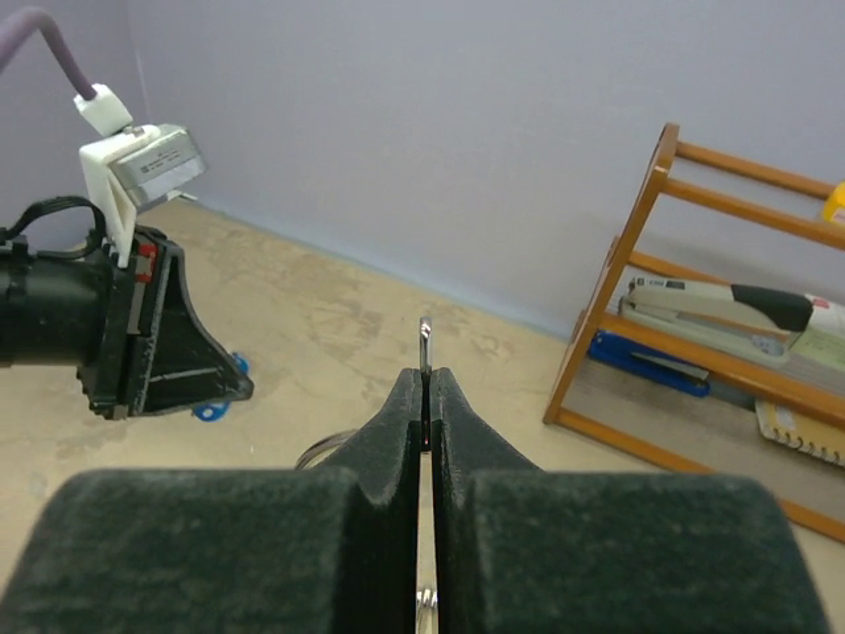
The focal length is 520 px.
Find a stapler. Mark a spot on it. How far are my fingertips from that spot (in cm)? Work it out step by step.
Where the fingertips would meet: pixel (427, 379), depth: about 15.0 cm
Stapler: pixel (749, 322), depth: about 44.8 cm
Forward = object depth - fingertip depth = 44.8 - 15.0 = 29.8 cm
Right of the fingertips: about 27.9 cm
Down from the fingertips: about -1.7 cm
Total distance = sqrt(forward^2 + right^2 + down^2) = sqrt(29.8^2 + 27.9^2 + (-1.7)^2) = 40.9 cm
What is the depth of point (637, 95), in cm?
52.5
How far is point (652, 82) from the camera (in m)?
0.513
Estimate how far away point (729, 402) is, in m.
0.633
